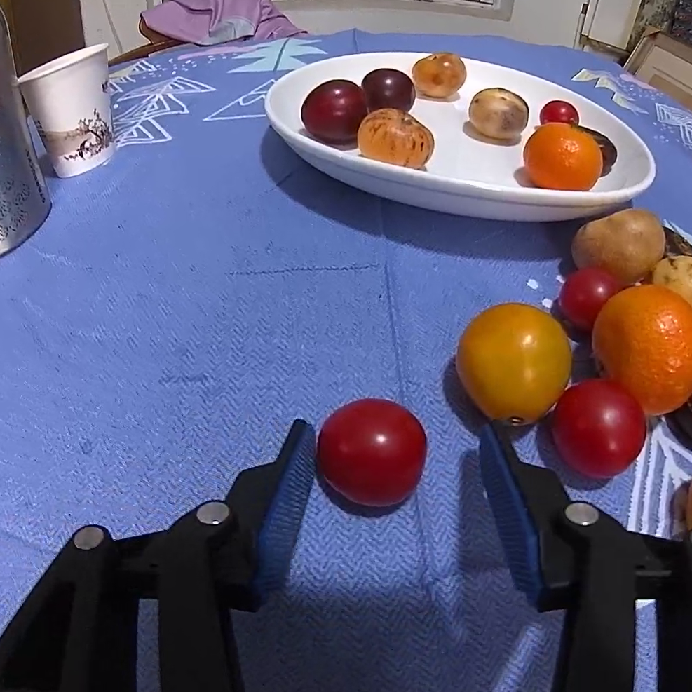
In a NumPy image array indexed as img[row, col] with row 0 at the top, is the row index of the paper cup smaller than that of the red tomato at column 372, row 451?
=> Yes.
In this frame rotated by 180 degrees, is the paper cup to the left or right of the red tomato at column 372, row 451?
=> Right.
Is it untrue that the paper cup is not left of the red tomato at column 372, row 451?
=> Yes.
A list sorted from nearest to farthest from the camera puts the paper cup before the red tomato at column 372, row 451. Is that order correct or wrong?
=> Wrong.
